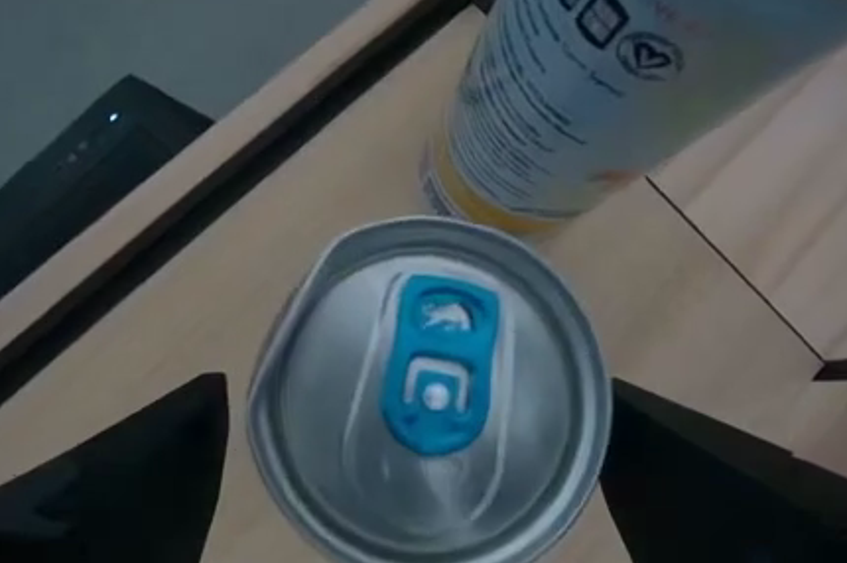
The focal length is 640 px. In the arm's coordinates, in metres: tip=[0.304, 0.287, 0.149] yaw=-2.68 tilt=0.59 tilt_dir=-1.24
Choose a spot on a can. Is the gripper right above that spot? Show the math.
Can: pixel (430, 394)
Going straight down, the gripper lands at: (425, 412)
Offset right in the picture ≈ -0.003 m
Offset up in the picture ≈ 0.000 m
Picture right, in the arm's axes = (cos(yaw), sin(yaw)) = (cos(-2.68), sin(-2.68)) = (-0.895, -0.445)
Picture up, in the arm's axes = (-sin(yaw), cos(yaw)) = (0.445, -0.895)
Move = offset right * picture right + offset up * picture up = -0.003 * (-0.895, -0.445) + 0.000 * (0.445, -0.895) = (0.003, 0.001) m
Target = tip + move = (0.304, 0.287) + (0.003, 0.001) = (0.307, 0.288) m
Distance to move = sqrt(0.003^2 + 0.001^2) = 0.003 m
Lined up (within 0.02 m)? 0.003 < 0.02, so yes
